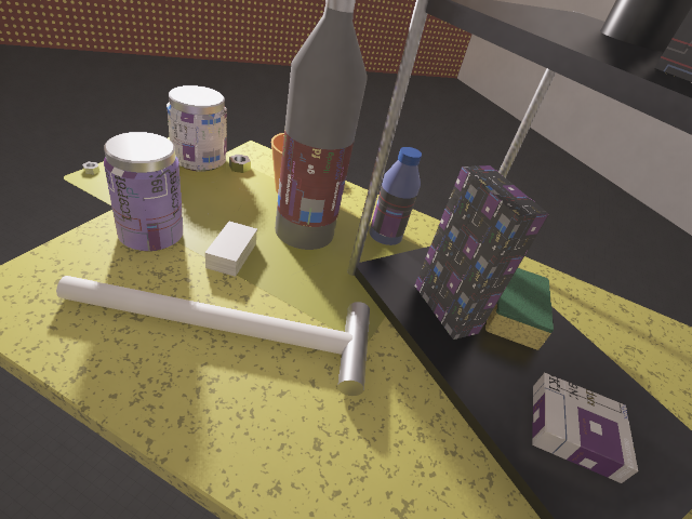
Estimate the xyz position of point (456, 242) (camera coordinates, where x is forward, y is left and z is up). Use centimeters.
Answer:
(47.6, -12.3, 1.9)

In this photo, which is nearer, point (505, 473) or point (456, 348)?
point (505, 473)

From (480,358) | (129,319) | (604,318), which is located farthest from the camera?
(604,318)

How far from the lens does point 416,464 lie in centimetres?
39.7

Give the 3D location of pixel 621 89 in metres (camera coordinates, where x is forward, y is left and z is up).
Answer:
(0.258, -0.166, 0.103)

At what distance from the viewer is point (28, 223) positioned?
5.545 ft

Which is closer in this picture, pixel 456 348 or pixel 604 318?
pixel 456 348

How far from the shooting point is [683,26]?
262 millimetres

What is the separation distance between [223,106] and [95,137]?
6.570ft

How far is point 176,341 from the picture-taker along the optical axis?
45.0 centimetres

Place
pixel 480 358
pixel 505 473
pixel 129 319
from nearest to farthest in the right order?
pixel 505 473 → pixel 129 319 → pixel 480 358

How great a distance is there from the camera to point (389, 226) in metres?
0.628

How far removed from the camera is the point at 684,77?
0.267 metres

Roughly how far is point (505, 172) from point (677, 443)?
14.73 inches

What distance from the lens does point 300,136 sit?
0.504 m

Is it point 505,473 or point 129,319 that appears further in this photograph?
point 129,319

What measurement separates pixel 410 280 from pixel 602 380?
0.252 m

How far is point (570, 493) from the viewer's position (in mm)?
386

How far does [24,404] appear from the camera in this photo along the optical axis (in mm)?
1159

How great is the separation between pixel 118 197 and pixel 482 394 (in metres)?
0.459

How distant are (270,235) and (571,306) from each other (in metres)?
0.447

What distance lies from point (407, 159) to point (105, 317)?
1.338ft

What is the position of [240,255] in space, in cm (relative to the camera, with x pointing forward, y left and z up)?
(53.4, 13.2, 0.5)
